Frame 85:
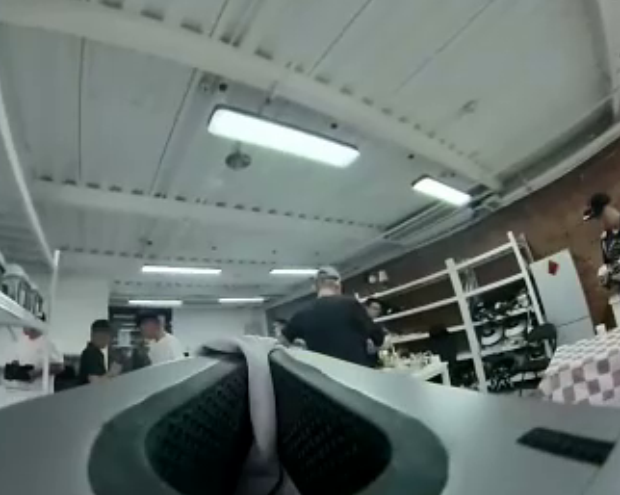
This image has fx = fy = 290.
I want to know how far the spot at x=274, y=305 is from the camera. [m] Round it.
5.2 metres.
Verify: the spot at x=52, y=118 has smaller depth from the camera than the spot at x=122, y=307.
Yes.
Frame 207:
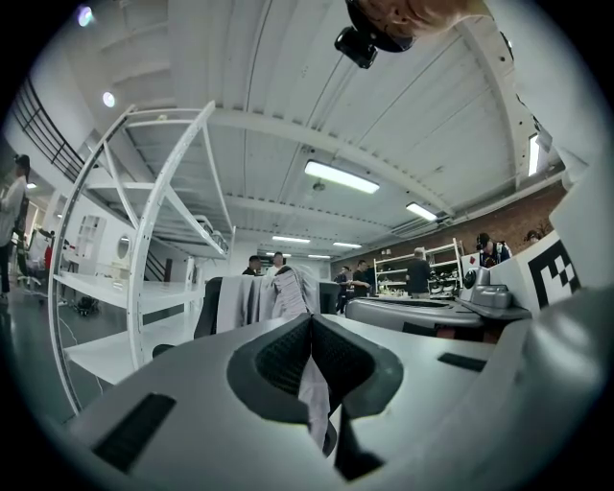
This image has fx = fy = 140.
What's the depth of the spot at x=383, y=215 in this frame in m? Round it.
3.7 metres.
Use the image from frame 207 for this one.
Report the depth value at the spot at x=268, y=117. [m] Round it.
1.3 metres.
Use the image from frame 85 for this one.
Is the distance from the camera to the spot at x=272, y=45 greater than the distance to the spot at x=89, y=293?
No.
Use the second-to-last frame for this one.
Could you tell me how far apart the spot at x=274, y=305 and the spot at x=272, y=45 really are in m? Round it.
4.4 metres.
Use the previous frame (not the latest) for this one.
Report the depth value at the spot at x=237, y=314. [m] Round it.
5.2 metres.
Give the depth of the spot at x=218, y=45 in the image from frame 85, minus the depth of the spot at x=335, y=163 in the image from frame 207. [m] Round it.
-0.7 metres.
